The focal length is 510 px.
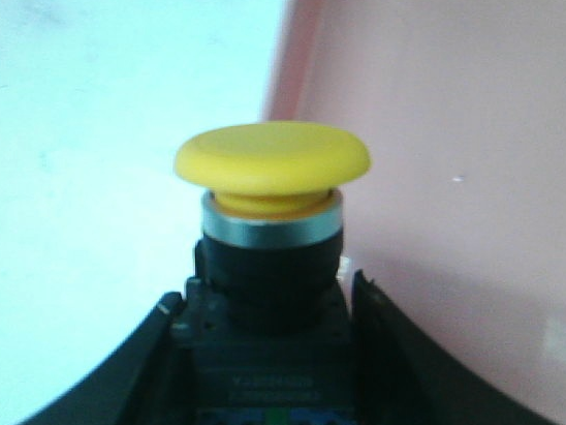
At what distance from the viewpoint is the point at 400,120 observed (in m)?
0.33

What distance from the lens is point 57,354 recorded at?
1.060ft

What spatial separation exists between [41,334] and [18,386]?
0.113 ft

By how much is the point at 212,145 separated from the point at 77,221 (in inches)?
10.12

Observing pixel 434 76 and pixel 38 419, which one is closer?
pixel 38 419

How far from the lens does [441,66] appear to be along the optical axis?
1.074 ft

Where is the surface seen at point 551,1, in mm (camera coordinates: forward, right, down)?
(329, 171, -135)

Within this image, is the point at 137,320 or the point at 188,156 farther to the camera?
the point at 137,320

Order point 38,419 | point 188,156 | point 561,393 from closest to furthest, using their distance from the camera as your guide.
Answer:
point 38,419 → point 188,156 → point 561,393

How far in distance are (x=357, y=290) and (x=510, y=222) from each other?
242mm

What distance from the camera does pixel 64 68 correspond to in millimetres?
336

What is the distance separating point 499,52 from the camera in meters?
0.33

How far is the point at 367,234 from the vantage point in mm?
321

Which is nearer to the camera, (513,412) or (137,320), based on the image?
(513,412)

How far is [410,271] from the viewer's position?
31.9 cm

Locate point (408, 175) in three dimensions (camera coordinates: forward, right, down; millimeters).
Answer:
(323, 79, -24)

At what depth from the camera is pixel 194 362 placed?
0.10 meters

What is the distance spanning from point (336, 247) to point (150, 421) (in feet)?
0.15

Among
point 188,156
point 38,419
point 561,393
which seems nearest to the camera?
point 38,419

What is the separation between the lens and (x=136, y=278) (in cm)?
32.6

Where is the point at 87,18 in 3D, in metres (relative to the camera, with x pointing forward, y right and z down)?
(0.338, -0.133, -0.132)

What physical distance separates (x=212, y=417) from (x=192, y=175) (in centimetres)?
4.8

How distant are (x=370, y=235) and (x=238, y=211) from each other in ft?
0.77
